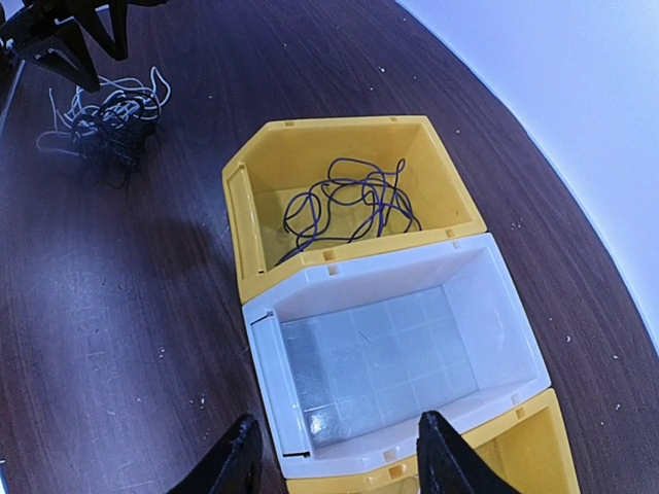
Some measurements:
distance from camera to the white bin located at (495, 278)?
Options: 22.8 cm | 37.9 cm
22.8 cm

Can you tell how far the spot at pixel (79, 98) is from the camera?
Options: 18.9 cm | 6.3 cm | 10.9 cm | 32.8 cm
32.8 cm

How far away does the yellow bin located at (247, 176) sit from the point where this was shot?
Options: 52.3 cm | 102.7 cm | 26.7 cm
26.7 cm

Please estimate how far the yellow bin located at (247, 176) lies from the white bin located at (495, 278).
Options: 20.2 cm | 51.3 cm | 81.8 cm | 32.1 cm
20.2 cm

am i right that the spot at pixel (193, 334) is further from camera than the spot at pixel (531, 29)
Options: No | Yes
No

Give me the range from the camera to the spot at pixel (362, 186).
Options: 21.6 cm | 14.4 cm | 32.3 cm
32.3 cm

